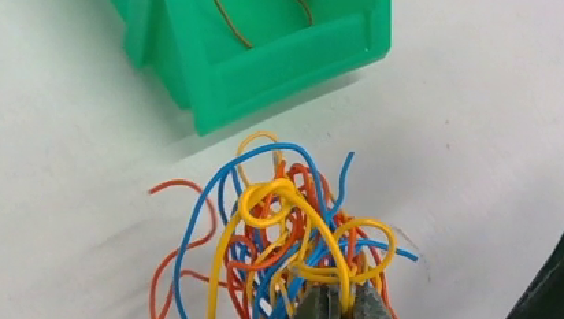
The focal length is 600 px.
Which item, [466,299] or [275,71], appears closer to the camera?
[275,71]

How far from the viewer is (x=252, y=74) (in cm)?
27.7

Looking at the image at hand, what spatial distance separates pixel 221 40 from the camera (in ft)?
1.080

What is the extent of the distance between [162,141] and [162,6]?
6.7 centimetres

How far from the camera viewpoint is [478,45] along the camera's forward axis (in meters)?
0.394

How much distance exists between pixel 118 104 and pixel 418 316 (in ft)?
0.589

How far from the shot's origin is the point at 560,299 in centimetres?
19.6

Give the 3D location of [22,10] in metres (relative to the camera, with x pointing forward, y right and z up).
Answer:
(0.302, -0.119, 0.068)

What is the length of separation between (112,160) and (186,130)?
0.126 ft

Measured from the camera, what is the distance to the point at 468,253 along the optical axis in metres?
0.320

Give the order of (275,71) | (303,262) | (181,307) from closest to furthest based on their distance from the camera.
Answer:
(303,262)
(181,307)
(275,71)

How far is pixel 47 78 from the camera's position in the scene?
0.290 metres

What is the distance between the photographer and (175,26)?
0.245 meters

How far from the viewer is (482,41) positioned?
39.7 centimetres

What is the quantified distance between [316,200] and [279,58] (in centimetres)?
11.3

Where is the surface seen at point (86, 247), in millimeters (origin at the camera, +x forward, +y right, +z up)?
(261, -82, -38)

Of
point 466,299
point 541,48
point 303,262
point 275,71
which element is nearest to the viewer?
point 303,262

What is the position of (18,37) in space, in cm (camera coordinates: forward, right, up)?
(29.5, -11.9, 5.4)

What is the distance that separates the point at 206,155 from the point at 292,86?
53 mm

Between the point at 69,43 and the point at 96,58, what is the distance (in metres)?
0.014

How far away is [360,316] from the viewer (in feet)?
0.374

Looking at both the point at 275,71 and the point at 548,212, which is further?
the point at 548,212
